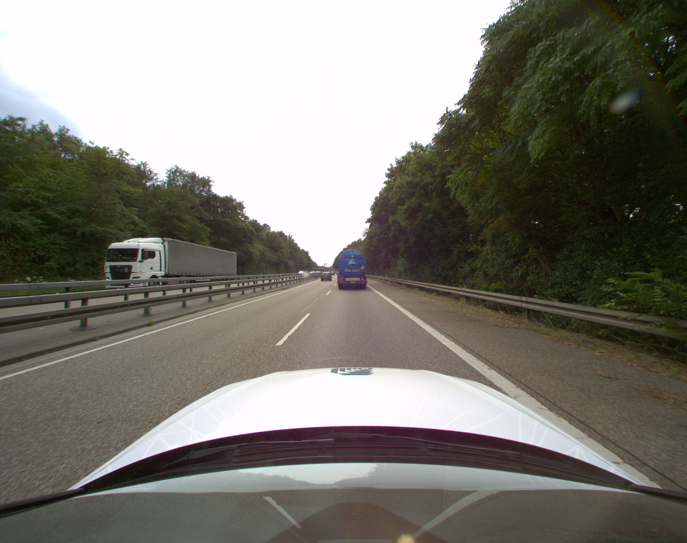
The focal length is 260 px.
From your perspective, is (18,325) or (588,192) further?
(588,192)

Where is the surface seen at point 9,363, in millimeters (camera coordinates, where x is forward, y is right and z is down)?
(4573, -6021, 1644)

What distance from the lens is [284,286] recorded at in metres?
26.3

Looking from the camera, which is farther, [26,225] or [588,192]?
[26,225]

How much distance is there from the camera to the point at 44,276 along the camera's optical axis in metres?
20.5

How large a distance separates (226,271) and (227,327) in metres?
26.6

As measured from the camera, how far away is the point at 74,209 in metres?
21.7

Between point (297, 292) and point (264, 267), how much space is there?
5950 cm

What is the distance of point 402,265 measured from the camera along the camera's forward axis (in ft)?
120

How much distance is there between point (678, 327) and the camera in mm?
4021

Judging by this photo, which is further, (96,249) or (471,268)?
(96,249)

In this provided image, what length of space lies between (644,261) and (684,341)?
12.3 feet

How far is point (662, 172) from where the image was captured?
6057 millimetres

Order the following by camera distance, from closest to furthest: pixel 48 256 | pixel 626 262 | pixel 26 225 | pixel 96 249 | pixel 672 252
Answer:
pixel 672 252
pixel 626 262
pixel 26 225
pixel 48 256
pixel 96 249

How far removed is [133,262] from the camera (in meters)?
19.0

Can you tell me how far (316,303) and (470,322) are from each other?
6.98 meters

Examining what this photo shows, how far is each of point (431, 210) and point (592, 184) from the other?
12.6 m

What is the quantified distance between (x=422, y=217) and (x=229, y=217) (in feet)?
138

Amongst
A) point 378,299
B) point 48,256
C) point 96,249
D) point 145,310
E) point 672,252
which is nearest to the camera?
point 672,252

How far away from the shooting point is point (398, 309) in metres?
10.4

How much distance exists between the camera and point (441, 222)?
2038 cm

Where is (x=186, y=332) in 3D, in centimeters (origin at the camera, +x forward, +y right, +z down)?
(661, -415, 160)

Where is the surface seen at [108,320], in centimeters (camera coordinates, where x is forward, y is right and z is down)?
(761, -710, 149)
